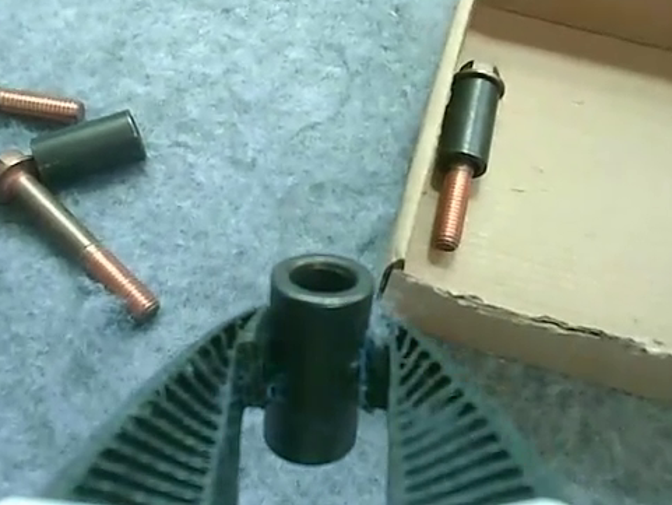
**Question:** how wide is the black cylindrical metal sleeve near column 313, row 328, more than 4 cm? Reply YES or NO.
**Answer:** NO

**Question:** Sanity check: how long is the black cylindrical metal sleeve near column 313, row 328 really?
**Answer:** It measures roughly 4 cm.

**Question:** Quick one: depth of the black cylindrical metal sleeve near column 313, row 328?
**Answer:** Roughly 11 cm from the viewpoint.

